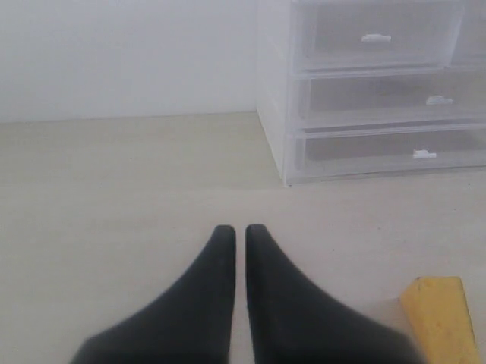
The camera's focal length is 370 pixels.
How far must you still advance to be level with the sponge? Report lengths in centimetres. No need to be exact. Digits only.
12

Estimate the left/right move needed to align the gripper with the sponge. Report lengths in centimetres. No need to be exact.
right: 15

